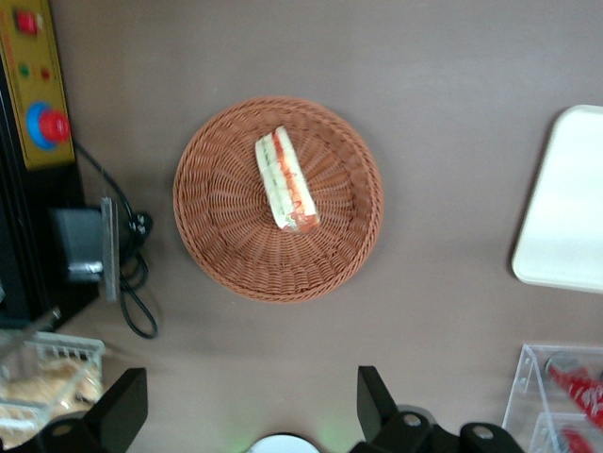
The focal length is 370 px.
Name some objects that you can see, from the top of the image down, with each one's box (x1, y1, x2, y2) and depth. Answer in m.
yellow control box: [0, 0, 74, 171]; 0.449 m
round brown wicker basket: [173, 97, 383, 302]; 0.557 m
white plastic tray: [512, 106, 603, 293]; 0.558 m
wrapped sandwich: [255, 126, 319, 233]; 0.448 m
clear plastic bin: [0, 332, 105, 448]; 0.606 m
white plastic tray: [0, 332, 105, 447]; 0.548 m
clear plastic bin: [502, 344, 603, 453]; 0.606 m
packaged bread: [0, 356, 103, 448]; 0.578 m

